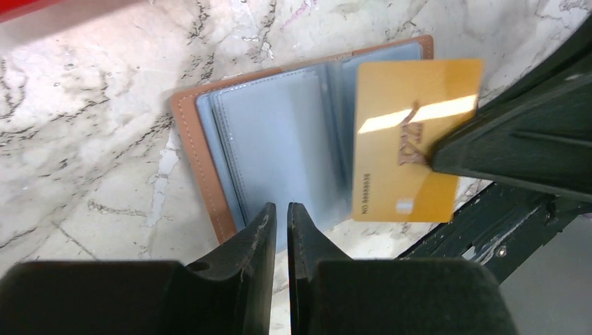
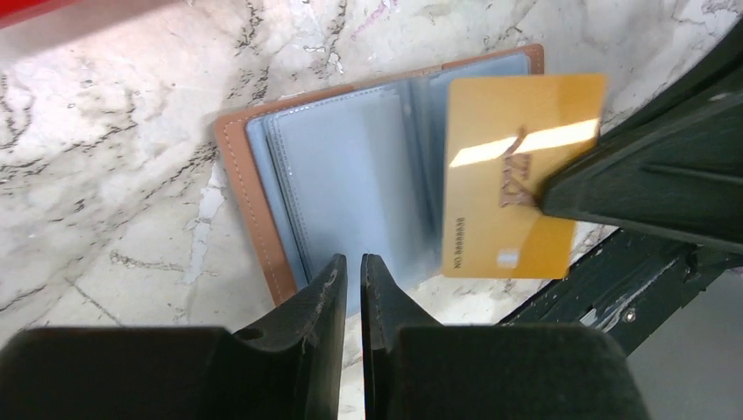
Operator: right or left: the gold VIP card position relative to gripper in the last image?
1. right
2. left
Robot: 1
